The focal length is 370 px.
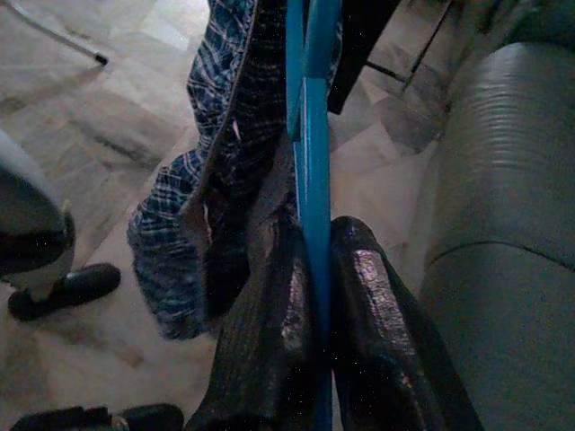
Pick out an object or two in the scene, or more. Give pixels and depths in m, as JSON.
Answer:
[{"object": "blue bar", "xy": [309, 180], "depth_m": 0.085}]

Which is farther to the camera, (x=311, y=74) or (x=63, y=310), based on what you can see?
(x=63, y=310)

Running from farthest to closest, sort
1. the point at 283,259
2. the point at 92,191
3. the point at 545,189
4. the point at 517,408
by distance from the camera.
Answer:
the point at 92,191
the point at 545,189
the point at 517,408
the point at 283,259

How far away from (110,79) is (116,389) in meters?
0.80

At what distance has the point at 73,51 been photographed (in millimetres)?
1025

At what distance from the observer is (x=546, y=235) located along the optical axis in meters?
0.48

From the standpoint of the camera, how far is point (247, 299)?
0.219 ft

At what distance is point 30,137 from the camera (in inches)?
33.22

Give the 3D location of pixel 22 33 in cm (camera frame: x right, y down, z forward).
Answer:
(-73.6, -49.6, 101.8)

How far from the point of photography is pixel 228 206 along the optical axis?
219mm

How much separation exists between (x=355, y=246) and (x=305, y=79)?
0.148 ft

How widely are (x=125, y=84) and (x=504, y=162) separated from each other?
946 mm

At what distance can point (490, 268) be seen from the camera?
1.543 ft

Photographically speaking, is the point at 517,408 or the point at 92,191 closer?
the point at 517,408

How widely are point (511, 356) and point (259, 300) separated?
0.45 metres

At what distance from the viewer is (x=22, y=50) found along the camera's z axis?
38.67 inches

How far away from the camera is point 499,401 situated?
1.230 ft

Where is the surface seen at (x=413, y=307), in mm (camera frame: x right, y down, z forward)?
(23, 17, 63)
